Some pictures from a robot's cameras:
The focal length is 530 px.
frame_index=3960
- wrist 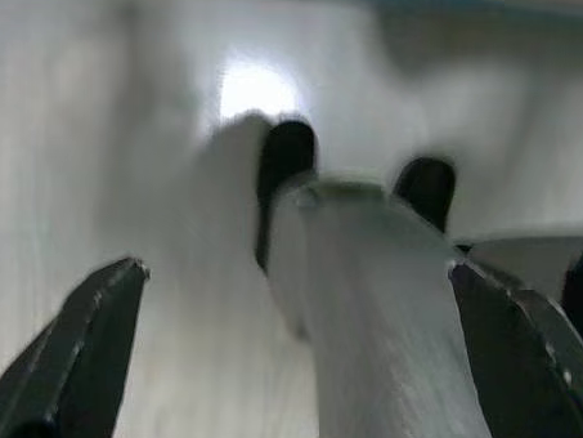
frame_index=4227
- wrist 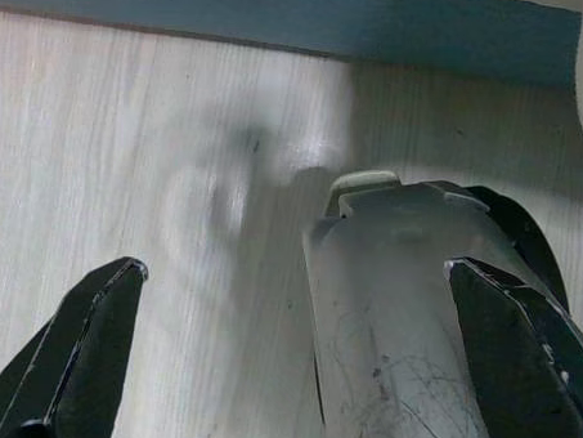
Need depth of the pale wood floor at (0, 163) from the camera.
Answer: 451 millimeters
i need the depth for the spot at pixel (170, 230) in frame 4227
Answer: 457 millimeters
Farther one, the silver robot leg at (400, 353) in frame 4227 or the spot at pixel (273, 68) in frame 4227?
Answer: The spot at pixel (273, 68) in frame 4227
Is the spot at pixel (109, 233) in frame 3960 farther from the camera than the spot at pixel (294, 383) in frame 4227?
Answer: Yes
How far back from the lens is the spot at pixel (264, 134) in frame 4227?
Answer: 447 millimeters
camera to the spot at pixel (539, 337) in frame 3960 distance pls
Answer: 84 millimeters
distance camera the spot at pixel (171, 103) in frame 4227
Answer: 445 millimeters
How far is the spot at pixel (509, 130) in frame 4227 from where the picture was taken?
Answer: 448 millimeters
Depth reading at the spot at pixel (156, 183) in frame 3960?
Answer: 601 millimeters
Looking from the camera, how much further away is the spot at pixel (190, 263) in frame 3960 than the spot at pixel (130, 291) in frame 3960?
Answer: 530 millimeters
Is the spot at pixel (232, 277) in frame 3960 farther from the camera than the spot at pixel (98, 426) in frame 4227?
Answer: Yes
